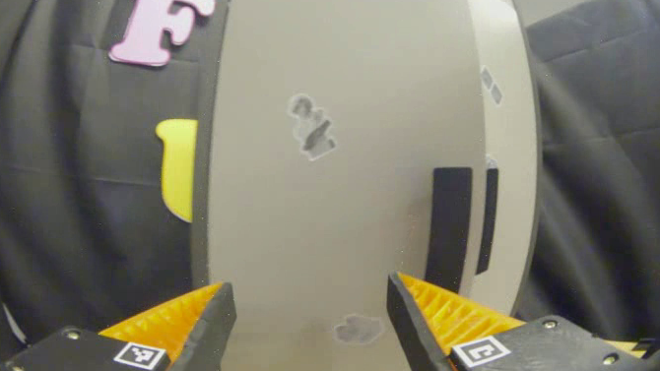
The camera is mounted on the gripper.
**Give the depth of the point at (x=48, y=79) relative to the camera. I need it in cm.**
Maybe 56.3 centimeters.

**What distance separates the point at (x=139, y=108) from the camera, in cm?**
It's about 74.9 centimeters away.

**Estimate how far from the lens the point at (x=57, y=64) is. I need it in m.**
It's about 0.573 meters away.

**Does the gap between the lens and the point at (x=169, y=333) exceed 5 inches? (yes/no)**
no

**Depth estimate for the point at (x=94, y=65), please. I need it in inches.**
It's roughly 25.5 inches from the lens.

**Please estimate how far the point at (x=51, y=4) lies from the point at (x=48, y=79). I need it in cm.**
About 29.7 centimeters apart.

